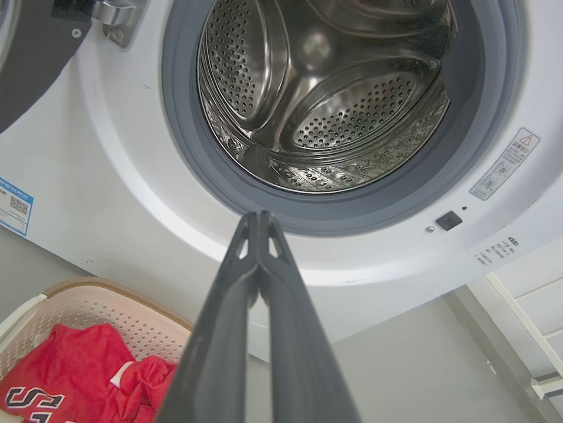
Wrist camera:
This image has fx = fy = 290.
The estimated depth of the spot at (530, 210) from the camera is 323 mm.
For the spot at (502, 50) versus the spot at (360, 116), closer to the camera is the spot at (502, 50).
Of the spot at (225, 216) and the spot at (108, 70), the more distant from the viewpoint is the spot at (225, 216).
